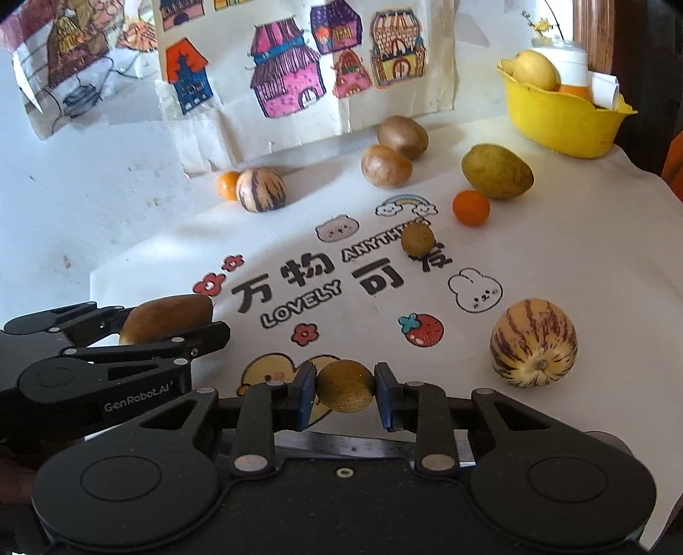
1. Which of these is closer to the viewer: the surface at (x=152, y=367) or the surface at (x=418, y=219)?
The surface at (x=152, y=367).
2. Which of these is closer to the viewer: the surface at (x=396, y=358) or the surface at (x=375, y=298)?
The surface at (x=396, y=358).
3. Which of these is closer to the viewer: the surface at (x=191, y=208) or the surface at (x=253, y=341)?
The surface at (x=253, y=341).
